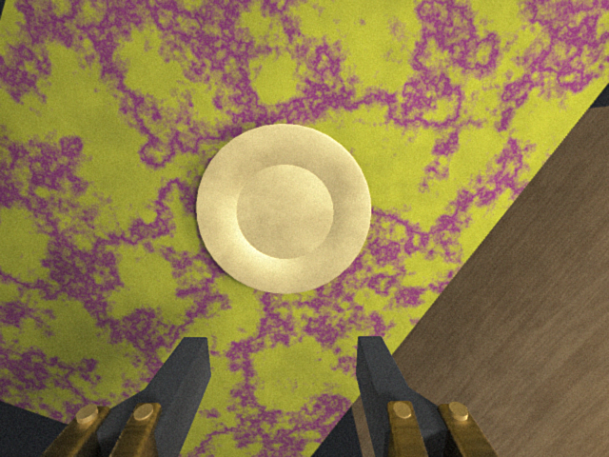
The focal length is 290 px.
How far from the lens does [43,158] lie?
34.8 centimetres

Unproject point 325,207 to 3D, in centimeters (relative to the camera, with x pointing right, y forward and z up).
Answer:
(2.8, 37.6, 2.8)

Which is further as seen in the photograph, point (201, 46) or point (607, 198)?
point (607, 198)

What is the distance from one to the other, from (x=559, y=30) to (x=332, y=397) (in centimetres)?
58.5

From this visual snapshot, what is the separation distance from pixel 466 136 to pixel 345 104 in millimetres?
160

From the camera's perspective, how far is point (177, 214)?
1.229 feet

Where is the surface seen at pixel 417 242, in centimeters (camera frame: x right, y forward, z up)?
(15.8, 40.0, -1.9)

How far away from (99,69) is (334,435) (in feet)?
6.618

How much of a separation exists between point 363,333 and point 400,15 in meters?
0.419

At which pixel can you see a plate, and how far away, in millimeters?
(284, 208), 374 millimeters

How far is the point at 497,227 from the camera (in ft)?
2.366

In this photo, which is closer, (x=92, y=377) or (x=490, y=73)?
(x=490, y=73)

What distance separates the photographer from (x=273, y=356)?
1.462ft

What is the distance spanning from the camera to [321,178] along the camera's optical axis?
0.364 metres

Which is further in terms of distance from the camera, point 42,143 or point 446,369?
point 446,369

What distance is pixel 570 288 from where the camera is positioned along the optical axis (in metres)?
0.505

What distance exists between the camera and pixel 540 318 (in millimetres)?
524

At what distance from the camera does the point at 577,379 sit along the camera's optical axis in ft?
1.432
